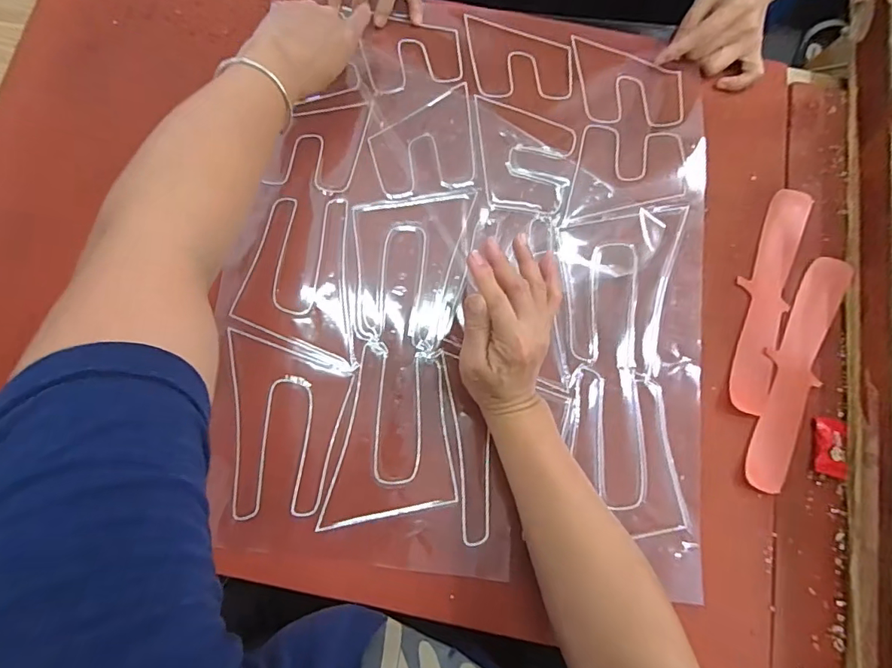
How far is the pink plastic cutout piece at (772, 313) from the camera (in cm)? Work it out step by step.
Edges: (786, 189), (736, 409)
Actual size ≈ 21.3 cm
Size in pixels = √((786 - 736)² + (409 - 189)²) = 226 px
Focal length ≈ 490 px
Distance = focal length · actual size / size in pixels = 490 · 21.3 / 226 = 46.2 cm
